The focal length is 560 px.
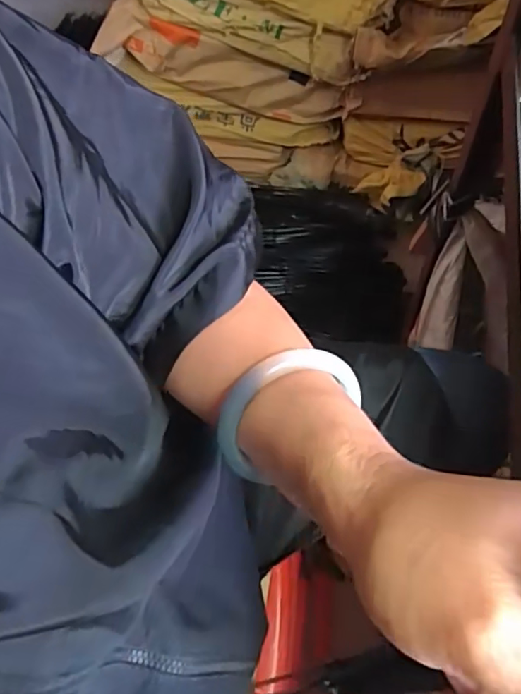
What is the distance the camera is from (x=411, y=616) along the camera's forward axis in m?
0.158

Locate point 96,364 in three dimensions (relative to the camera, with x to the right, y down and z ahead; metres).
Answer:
(-0.070, 0.005, 0.244)

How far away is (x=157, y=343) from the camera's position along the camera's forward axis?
0.981 feet

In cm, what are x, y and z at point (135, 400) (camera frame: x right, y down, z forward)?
(-5.8, 2.2, 26.9)

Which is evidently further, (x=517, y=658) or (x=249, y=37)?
(x=249, y=37)

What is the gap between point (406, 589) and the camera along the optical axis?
0.528 ft

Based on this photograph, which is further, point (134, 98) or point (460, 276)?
point (460, 276)

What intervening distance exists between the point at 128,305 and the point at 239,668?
0.244m

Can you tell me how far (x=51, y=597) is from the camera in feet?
0.677

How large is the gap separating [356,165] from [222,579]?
112.5cm

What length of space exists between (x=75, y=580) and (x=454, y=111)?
115.1cm

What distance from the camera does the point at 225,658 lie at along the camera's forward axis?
1.213 feet

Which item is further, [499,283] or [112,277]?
[499,283]

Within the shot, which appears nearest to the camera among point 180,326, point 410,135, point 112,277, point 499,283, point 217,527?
point 112,277

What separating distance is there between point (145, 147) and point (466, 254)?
61.4 centimetres

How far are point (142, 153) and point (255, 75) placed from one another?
39.51 inches

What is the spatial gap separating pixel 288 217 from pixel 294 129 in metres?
0.213

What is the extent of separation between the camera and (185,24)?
3.501 ft

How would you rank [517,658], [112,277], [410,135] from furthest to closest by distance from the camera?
[410,135] → [112,277] → [517,658]

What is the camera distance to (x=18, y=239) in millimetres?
190

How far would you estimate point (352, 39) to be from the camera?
0.926m

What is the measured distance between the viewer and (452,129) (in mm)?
1153

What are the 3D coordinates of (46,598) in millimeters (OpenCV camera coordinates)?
(-72, 82, 205)
